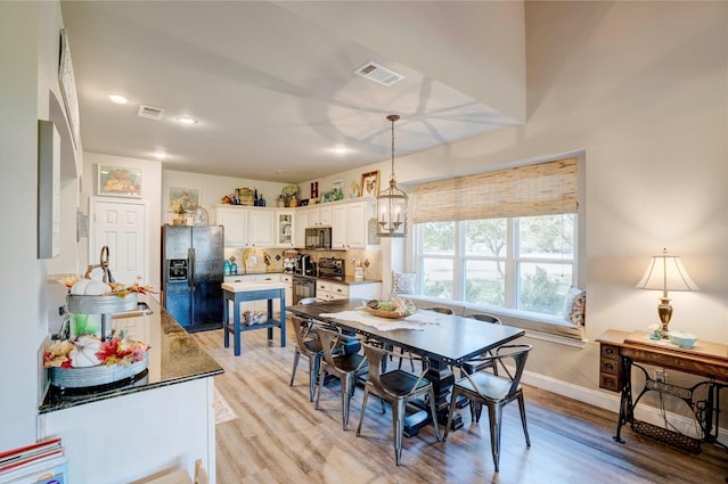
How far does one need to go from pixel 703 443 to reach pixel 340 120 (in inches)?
158

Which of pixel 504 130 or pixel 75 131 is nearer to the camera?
pixel 75 131

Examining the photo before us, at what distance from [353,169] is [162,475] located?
16.5 feet

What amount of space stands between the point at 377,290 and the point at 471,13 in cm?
381

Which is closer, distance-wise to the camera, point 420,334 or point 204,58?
point 204,58

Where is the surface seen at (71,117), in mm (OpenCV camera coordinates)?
(-1907, -810, 2248)

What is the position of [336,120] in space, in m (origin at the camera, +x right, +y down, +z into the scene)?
(-0.28, -1.23, 3.49)

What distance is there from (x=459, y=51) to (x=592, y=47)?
1450 millimetres

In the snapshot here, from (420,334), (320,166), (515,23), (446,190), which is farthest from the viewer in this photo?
(320,166)

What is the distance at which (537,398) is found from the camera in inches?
132

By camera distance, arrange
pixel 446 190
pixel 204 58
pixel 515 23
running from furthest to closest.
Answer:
1. pixel 446 190
2. pixel 515 23
3. pixel 204 58

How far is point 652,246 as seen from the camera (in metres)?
2.89

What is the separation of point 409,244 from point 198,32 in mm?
3973

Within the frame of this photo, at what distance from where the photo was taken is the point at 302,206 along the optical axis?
689 cm

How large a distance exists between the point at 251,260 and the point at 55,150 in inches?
230

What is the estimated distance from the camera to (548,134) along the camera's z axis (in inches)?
138

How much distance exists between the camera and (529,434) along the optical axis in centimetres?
270

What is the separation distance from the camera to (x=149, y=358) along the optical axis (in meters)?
1.80

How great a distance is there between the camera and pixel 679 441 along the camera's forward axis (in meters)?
2.59

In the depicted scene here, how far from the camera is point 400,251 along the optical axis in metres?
5.40

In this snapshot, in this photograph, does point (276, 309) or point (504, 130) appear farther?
point (276, 309)

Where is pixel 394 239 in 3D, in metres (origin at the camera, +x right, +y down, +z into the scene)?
(0.47, -0.04, 5.29)

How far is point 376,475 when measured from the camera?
7.26ft
